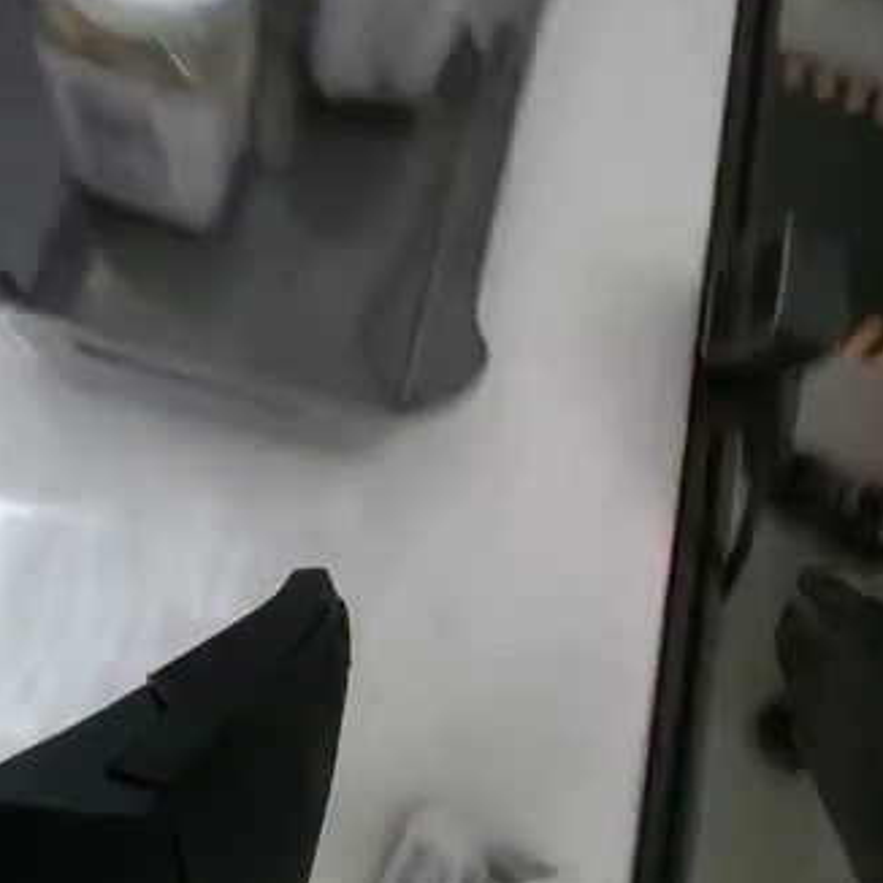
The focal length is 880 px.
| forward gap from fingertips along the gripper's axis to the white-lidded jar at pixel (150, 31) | 11.8 cm. |
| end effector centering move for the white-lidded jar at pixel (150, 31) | Left: 8.4 cm; up: 8.0 cm. |
